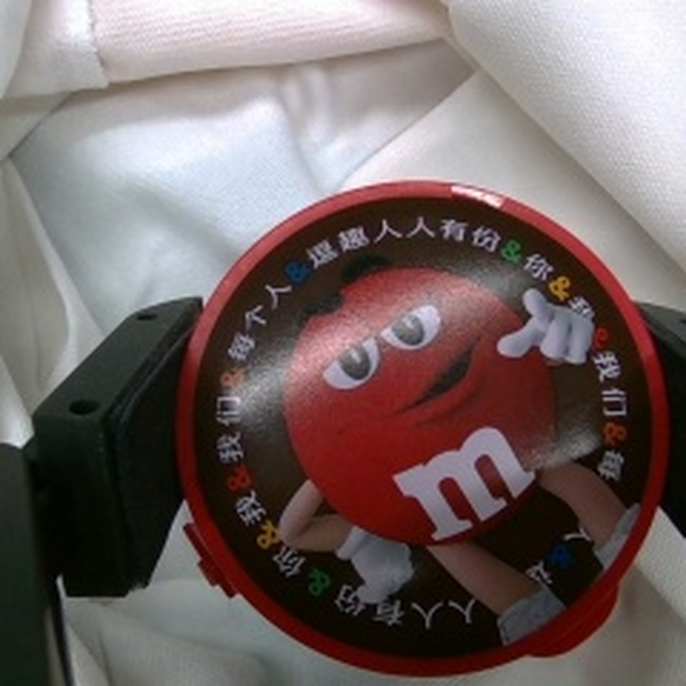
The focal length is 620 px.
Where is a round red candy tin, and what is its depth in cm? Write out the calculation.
Position in the image: (424, 398)
Edge pixels: (181, 428), (664, 428)
Apparent span = 664 − 181 = 483 px
Physical span ≈ 5.6 cm
Depth = focal length × physical span / apparent span = 620 × 5.6 / 483 = 7.2 cm
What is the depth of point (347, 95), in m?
0.172
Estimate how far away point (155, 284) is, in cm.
17.1
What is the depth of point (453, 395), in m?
0.070
